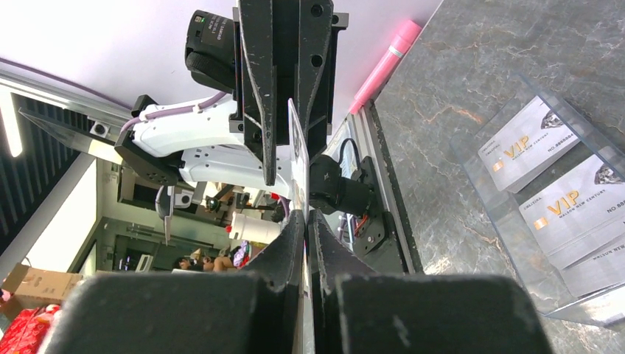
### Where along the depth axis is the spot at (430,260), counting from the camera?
Approximately 41.7 cm.

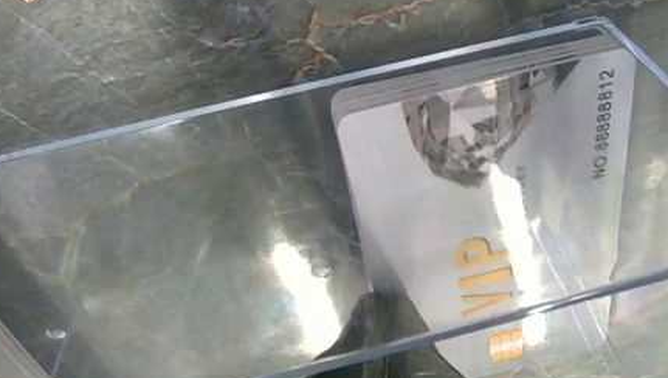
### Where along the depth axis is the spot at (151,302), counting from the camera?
Approximately 15.3 cm.

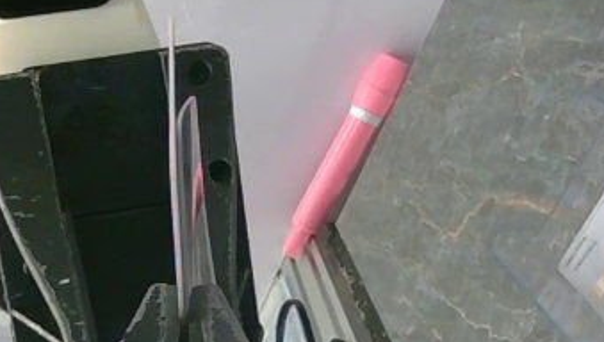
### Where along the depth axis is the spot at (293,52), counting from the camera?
Approximately 79.3 cm.

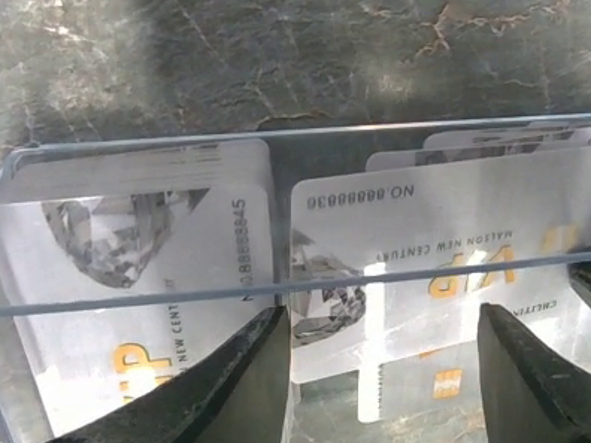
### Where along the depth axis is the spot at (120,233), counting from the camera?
Approximately 14.2 cm.

